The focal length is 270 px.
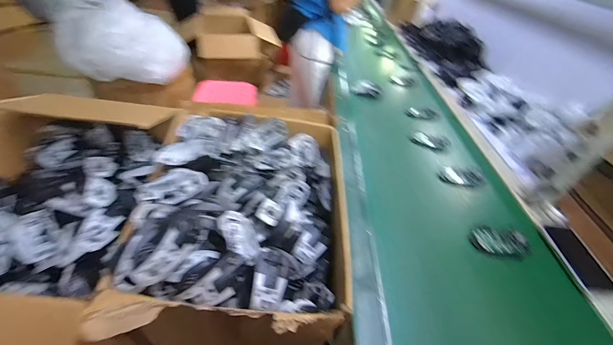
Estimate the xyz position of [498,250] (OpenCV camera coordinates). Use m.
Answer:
(0.401, 0.162, 0.562)

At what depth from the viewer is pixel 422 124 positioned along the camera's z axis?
2.976 feet

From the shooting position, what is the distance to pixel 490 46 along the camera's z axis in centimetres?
125.8

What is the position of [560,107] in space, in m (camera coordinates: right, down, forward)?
(0.833, -0.212, 0.879)

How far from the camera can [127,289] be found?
0.395m

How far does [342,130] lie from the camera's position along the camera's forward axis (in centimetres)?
85.0

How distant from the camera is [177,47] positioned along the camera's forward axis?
1.302m

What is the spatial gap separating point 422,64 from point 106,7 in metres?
1.496

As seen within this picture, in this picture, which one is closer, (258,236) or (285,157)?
(258,236)

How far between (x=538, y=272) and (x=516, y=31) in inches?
42.11

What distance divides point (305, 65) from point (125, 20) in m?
0.824

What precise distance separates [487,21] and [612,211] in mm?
1213

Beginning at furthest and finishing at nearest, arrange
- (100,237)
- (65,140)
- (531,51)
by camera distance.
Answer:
(531,51), (65,140), (100,237)

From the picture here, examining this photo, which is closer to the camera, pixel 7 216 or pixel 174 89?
pixel 7 216

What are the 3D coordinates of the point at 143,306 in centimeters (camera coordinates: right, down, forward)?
(-22.1, 18.2, 36.4)

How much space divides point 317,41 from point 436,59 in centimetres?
65.2

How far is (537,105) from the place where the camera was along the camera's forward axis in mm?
903

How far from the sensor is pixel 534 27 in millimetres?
1040

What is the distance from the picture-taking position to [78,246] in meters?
0.509

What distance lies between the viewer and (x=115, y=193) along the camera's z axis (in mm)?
583

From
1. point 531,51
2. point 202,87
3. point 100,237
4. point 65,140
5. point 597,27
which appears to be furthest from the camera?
point 202,87

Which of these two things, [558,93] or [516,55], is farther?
[516,55]

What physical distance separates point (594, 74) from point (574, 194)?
1.547ft
